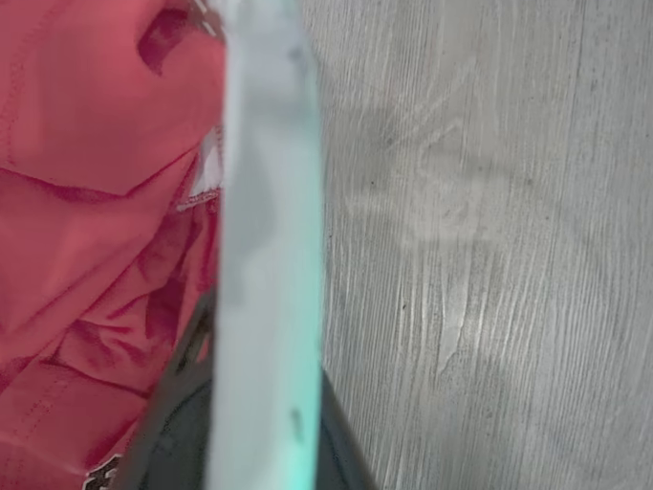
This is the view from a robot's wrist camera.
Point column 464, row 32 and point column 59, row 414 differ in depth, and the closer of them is point column 59, row 414.
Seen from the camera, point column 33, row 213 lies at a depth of 14.1 centimetres.
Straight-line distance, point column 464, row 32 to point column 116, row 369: 28.5 centimetres.
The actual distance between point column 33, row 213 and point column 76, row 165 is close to 2.7 centimetres.
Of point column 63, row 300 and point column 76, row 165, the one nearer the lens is point column 76, row 165.
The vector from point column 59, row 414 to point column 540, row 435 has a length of 29.7 centimetres.
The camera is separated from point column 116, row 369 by 17.4 centimetres.
